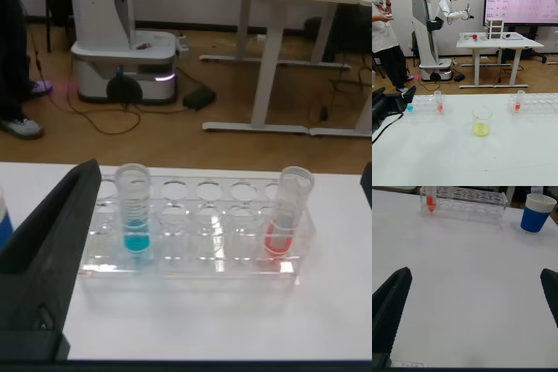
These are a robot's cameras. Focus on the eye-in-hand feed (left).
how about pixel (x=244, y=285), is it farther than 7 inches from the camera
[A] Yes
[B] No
A
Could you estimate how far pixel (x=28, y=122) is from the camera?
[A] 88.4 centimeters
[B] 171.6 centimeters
B
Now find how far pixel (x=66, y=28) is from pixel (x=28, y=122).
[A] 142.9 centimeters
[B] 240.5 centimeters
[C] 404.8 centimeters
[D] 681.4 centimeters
A
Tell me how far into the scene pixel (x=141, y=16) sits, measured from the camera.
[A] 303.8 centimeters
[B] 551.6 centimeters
A
